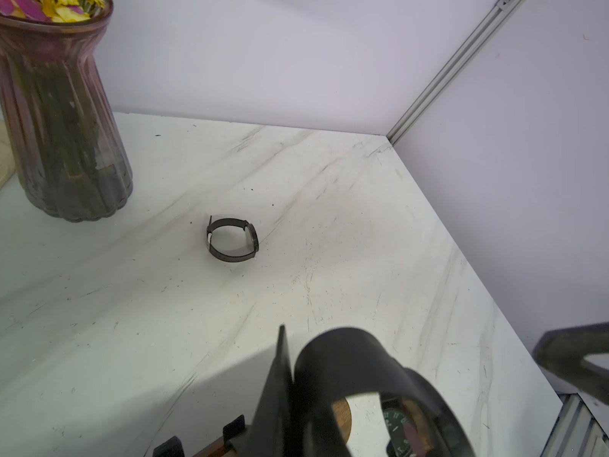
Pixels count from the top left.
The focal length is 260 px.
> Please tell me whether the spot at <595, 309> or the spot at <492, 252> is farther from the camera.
the spot at <492, 252>
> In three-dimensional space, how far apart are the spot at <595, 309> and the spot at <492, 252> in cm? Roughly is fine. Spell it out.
nineteen centimetres
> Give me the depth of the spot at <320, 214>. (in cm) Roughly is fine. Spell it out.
forty-nine centimetres
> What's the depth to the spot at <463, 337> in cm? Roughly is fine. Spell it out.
fifty centimetres
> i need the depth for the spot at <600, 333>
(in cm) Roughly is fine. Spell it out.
eleven centimetres
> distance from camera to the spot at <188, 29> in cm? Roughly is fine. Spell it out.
thirty-seven centimetres
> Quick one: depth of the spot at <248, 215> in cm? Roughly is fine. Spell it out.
forty-one centimetres
